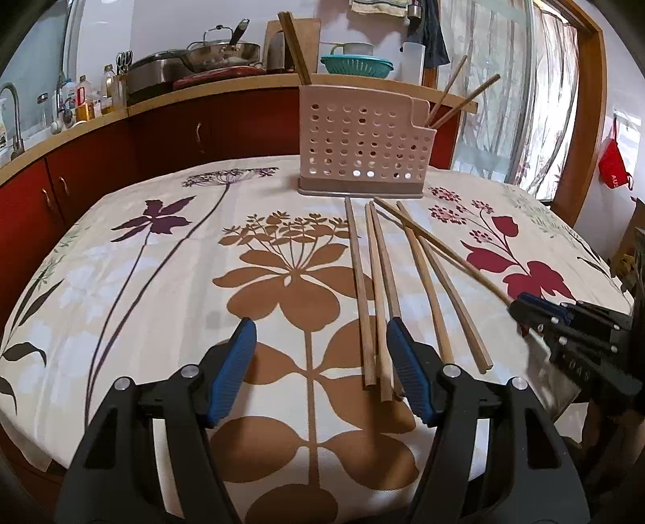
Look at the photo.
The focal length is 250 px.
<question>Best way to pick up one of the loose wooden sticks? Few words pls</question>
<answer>Grip across its narrow width, near the middle.</answer>
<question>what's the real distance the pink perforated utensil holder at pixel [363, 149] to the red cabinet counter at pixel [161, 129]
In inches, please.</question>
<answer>about 29.0 inches</answer>
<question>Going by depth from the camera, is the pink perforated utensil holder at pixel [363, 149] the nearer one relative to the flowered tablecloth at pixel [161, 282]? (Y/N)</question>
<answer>N</answer>
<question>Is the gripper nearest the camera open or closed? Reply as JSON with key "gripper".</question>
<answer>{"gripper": "open"}</answer>
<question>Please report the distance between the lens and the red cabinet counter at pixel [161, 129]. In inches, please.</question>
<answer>about 24.3 inches</answer>
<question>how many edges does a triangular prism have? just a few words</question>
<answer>Nine edges</answer>
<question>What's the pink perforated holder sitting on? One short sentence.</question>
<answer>It is sitting on the table covered with a floral cloth.</answer>
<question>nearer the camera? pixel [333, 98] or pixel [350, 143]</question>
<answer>pixel [333, 98]</answer>
